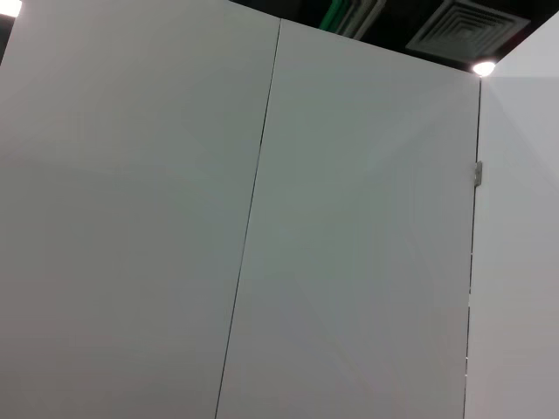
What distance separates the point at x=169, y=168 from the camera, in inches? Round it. around 30 inches
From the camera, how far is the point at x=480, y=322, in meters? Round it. around 0.86 meters
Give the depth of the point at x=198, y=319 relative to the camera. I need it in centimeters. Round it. around 75 centimeters
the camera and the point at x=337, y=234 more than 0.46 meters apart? yep
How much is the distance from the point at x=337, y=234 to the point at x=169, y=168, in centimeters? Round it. around 27 centimeters
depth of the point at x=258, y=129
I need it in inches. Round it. around 32 inches
